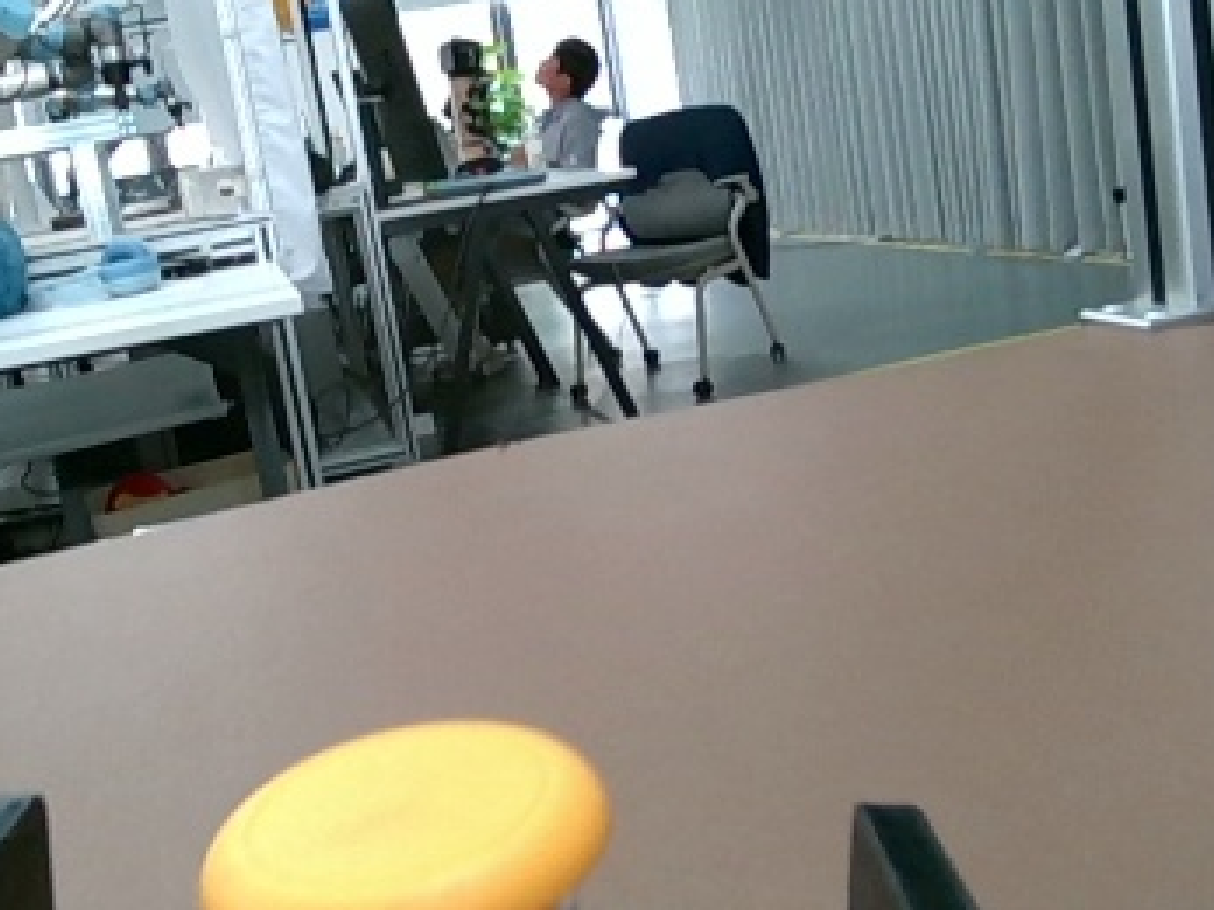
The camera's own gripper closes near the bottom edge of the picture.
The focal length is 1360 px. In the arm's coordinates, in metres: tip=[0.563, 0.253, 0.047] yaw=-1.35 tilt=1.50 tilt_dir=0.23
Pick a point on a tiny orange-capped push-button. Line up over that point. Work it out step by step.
Tiny orange-capped push-button: at (411, 855)
Where the gripper would land: below the image
Error right in the image ~ 0.005 m
Error up in the image ~ -0.048 m (measured parallel to the ground, though from here the point appears above the landing spot)
Image right, in the arm's axes = (cos(yaw), sin(yaw)) = (cos(-1.35), sin(-1.35)) = (0.219, -0.976)
Image up, in the arm's axes = (-sin(yaw), cos(yaw)) = (0.976, 0.219)
Move = error right * image right + error up * image up = 0.005 * (0.219, -0.976) + (-0.048) * (0.976, 0.219) = (-0.046, -0.015) m
Target = tip + move = (0.563, 0.253) + (-0.046, -0.015) = (0.517, 0.238) m
Length of the move = sqrt((-0.046)**2 + (-0.015)**2) = 0.048 m
Lined up to begin with (within 0.02 m)? 0.048 >= 0.02, so no
